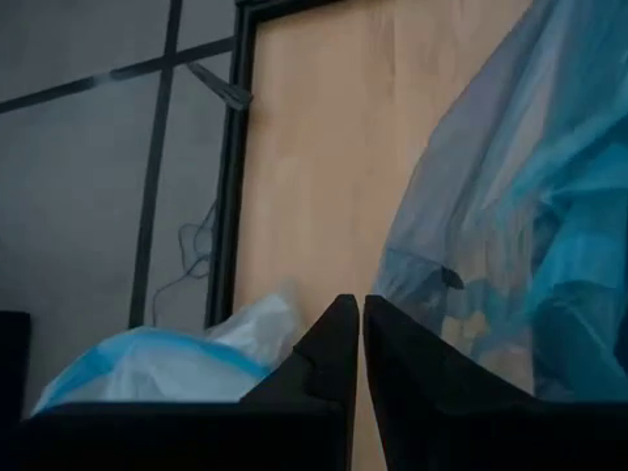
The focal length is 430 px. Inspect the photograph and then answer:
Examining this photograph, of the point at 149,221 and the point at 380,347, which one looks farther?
the point at 149,221

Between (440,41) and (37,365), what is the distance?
75.59 inches

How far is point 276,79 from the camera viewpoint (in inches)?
18.91

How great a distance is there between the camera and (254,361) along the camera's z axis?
0.285m

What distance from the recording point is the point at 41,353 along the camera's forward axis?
1710 millimetres

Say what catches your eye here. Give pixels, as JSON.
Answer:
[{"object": "blue bag", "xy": [429, 283]}]

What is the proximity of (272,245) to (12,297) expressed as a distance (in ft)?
6.279

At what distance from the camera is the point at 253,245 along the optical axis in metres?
0.442

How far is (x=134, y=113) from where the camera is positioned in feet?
6.010

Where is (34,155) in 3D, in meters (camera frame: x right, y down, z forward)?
(-1.320, -0.381, 2.027)

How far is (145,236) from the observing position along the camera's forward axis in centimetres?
164.0

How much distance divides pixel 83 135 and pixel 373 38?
1864 mm

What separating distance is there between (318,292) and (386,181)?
123 mm

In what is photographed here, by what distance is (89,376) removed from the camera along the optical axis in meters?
0.371

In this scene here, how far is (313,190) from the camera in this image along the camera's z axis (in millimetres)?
429

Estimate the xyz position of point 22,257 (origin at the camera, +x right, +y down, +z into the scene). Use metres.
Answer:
(-1.281, 0.095, 1.886)

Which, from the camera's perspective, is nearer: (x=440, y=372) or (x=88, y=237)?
(x=440, y=372)
